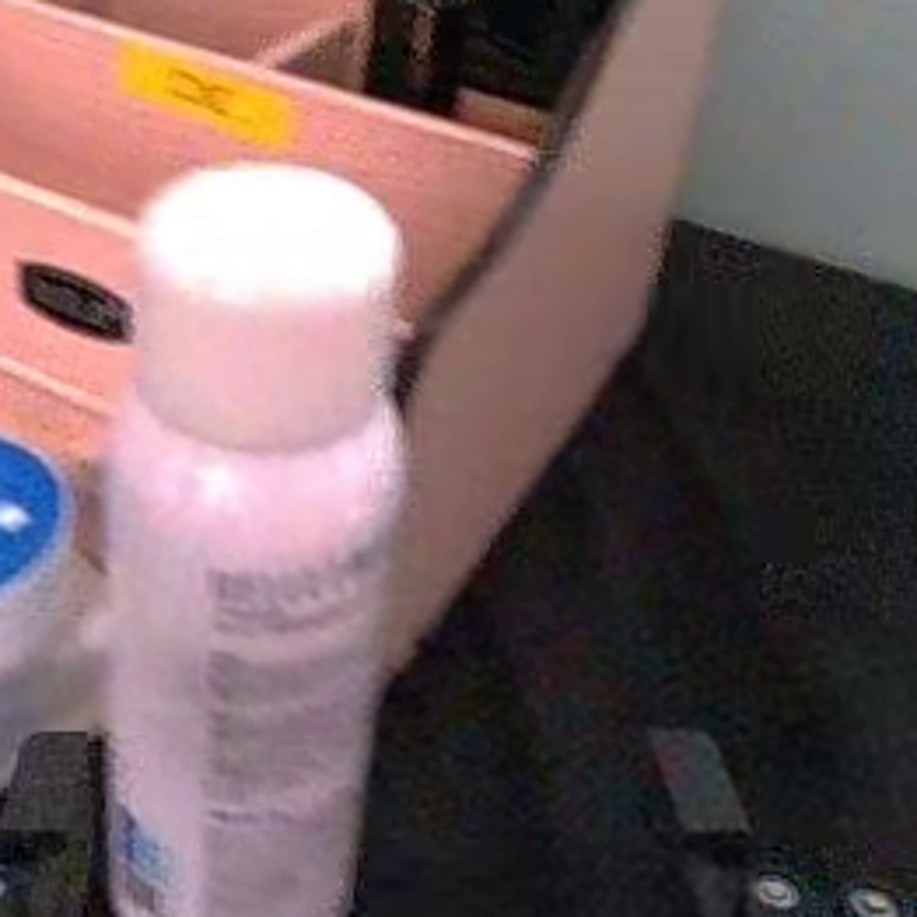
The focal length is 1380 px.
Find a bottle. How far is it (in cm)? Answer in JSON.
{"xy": [260, 442], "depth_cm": 18.2}
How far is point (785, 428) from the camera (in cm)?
39.4
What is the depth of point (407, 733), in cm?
29.7
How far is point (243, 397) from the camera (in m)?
0.177
